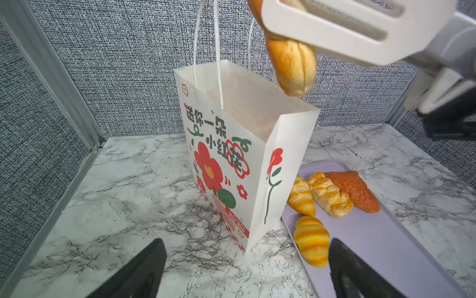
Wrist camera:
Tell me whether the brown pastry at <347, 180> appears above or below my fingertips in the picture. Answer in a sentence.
In the picture, the brown pastry at <347, 180> is above the fingertips.
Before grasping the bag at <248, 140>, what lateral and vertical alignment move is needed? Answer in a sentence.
Lining up the fingers on the bag means moving them 0.6cm right and 2.1cm up.
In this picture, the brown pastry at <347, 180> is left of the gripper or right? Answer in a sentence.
The side of the gripper that the brown pastry at <347, 180> is on is the right.
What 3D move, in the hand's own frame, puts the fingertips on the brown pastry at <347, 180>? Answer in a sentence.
In the gripper frame, the offset from the fingertips to the brown pastry at <347, 180> is 26.7cm right, 16.2cm down and 28.6cm forward.
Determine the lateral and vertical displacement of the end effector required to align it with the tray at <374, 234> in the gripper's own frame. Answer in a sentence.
The sideways and vertical offset from the gripper's axis to the tray at <374, 234> is 29.6cm right and 23.5cm down.
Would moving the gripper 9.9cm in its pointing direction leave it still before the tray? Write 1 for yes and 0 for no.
1
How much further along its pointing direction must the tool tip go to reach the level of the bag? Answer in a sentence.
The gripper's remaining advance to be level with the bag is 9.8cm.
